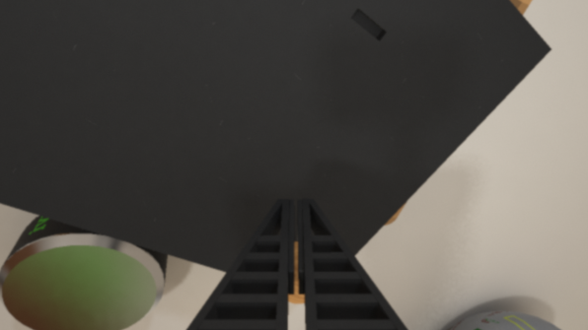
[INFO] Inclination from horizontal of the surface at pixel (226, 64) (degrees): 0
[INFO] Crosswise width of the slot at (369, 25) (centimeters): 0.5
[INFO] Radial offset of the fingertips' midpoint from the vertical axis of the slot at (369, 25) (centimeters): 6.3
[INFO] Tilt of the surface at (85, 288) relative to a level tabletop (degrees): 0
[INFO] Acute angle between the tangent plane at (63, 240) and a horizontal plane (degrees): 45
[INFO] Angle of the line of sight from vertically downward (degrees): 36
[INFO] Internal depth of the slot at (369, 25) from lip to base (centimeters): 0.4
